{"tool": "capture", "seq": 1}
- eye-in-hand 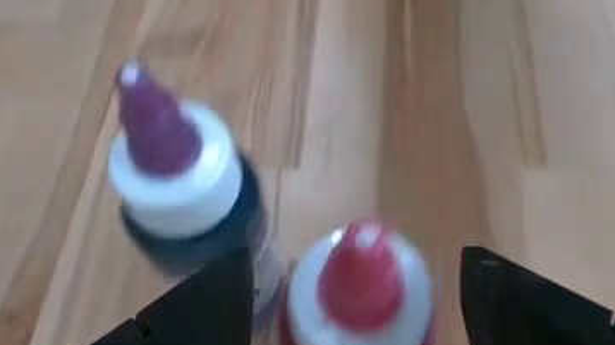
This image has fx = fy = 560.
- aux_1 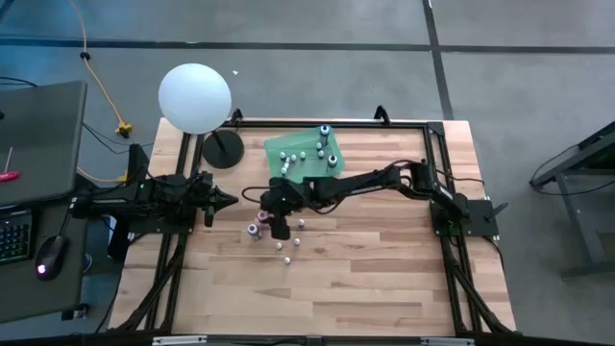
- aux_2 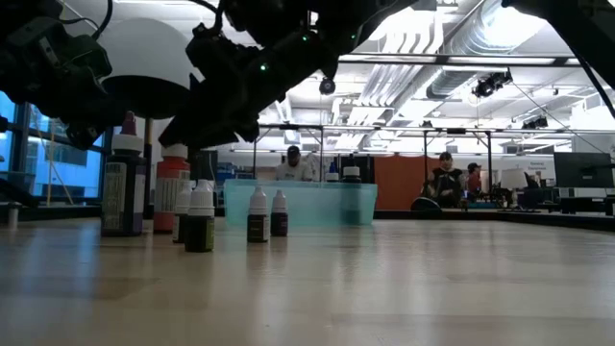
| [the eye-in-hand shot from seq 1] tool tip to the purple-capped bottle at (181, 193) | 4.1 centimeters |
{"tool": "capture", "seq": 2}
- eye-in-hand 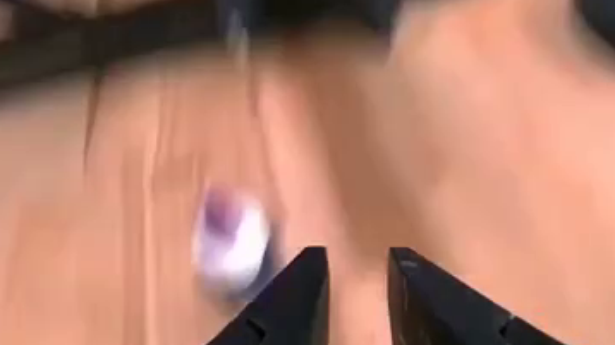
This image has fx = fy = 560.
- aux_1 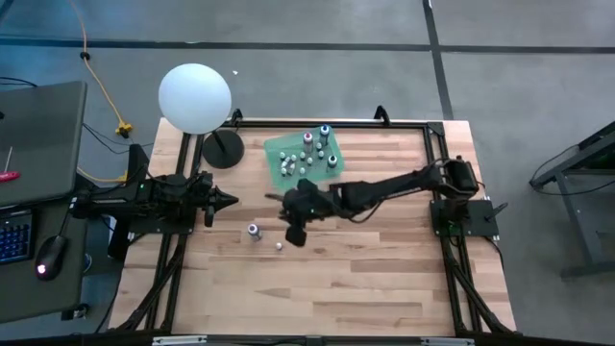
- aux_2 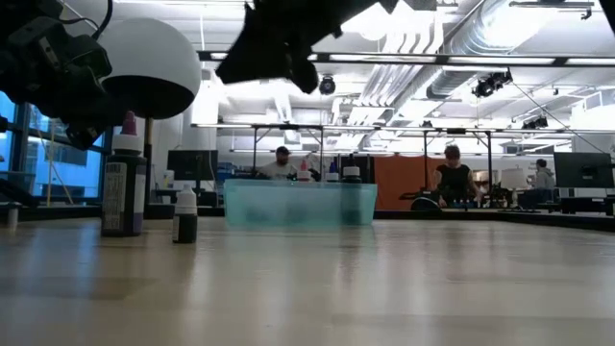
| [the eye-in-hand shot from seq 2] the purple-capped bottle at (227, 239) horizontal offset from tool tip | Left 4.1 centimeters |
